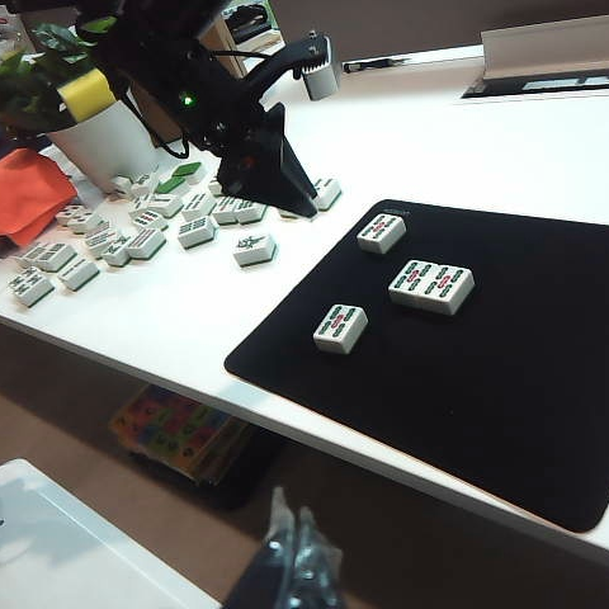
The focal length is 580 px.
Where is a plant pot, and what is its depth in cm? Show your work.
Position in the image: (108, 145)
Endpoints: (89, 118), (119, 174)
Size in pixels = √((119 − 89)² + (174 − 118)²) = 64 px
Physical size ≈ 10.3 cm
Distance from the camera = focal length × physical size ÷ size in pixels = 580 × 10.3 ÷ 64 = 93.3 cm
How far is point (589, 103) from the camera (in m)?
0.712
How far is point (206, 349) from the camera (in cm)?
60.4
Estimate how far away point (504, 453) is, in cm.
39.7
